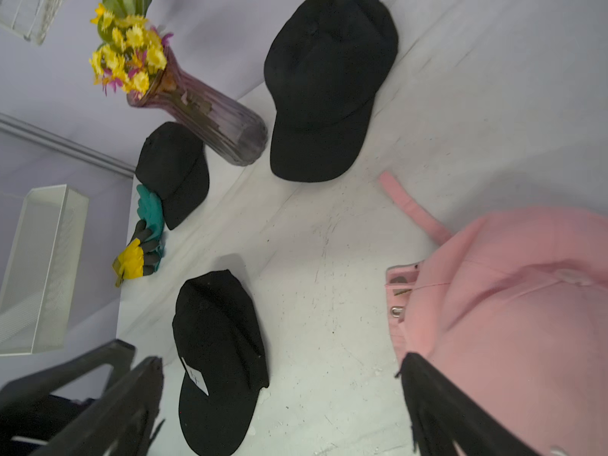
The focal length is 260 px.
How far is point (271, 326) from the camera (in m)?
0.401
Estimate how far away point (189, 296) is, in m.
0.422
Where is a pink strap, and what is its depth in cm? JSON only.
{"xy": [439, 233], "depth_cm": 29.1}
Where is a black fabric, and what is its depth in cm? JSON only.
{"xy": [332, 53], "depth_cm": 33.2}
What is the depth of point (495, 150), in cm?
27.7
